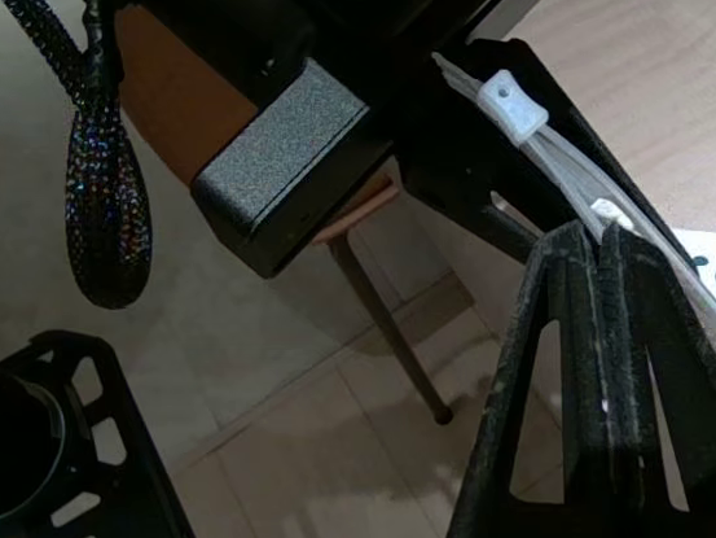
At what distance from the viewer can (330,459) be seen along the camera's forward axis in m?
1.186

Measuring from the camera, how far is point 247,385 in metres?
1.291

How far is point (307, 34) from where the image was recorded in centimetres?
16.6

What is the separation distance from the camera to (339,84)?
162 mm

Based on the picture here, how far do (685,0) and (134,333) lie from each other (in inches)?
47.06

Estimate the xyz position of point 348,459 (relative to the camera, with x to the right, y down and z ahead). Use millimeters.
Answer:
(-8, 262, 1176)

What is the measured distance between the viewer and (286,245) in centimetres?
17.9

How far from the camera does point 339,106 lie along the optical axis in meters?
0.162

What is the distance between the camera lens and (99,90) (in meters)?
0.183

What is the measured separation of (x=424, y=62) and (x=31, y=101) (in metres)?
1.732

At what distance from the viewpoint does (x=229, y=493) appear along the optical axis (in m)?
1.222

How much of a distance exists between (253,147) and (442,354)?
3.470 feet

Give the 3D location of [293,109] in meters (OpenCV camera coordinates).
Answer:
(-0.011, -0.030, 0.161)

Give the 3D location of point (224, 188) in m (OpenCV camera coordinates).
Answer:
(-0.023, -0.015, 0.158)

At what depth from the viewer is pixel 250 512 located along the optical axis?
1.196 metres

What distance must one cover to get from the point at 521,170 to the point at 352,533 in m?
1.028
